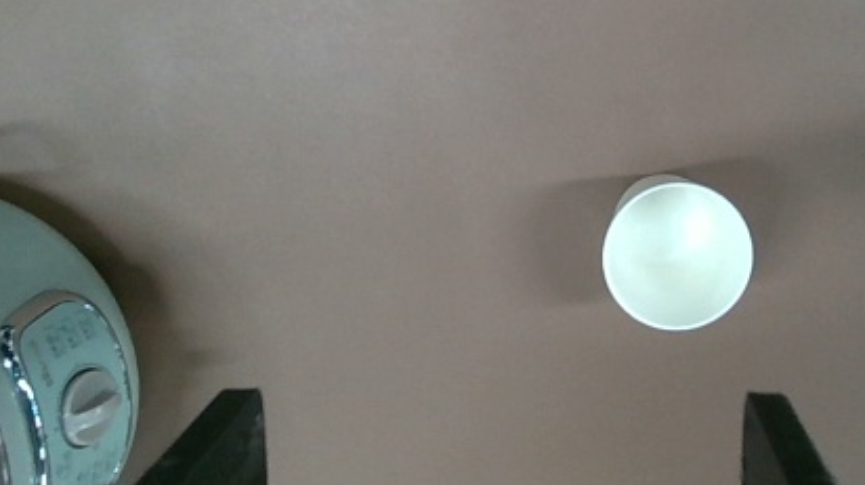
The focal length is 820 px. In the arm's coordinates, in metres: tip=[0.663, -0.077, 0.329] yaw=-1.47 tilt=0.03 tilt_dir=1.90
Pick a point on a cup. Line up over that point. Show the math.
Cup: pixel (677, 244)
Spot straight below the gripper: (557, 178)
Error right in the picture ≈ 0.070 m
Error up in the picture ≈ -0.036 m
Picture right, in the arm's axes = (cos(yaw), sin(yaw)) = (cos(-1.47), sin(-1.47)) = (0.101, -0.995)
Picture up, in the arm's axes = (-sin(yaw), cos(yaw)) = (0.995, 0.101)
Move = error right × picture right + error up × picture up = 0.070 × (0.101, -0.995) + (-0.036) × (0.995, 0.101) = (-0.029, -0.073) m
Target = tip + move = (0.663, -0.077) + (-0.029, -0.073) = (0.634, -0.150) m
Length of the move = √((-0.029)² + (-0.073)²) = 0.079 m
Lined up before the move (within 0.02 m)? 0.079 ≥ 0.02, so no
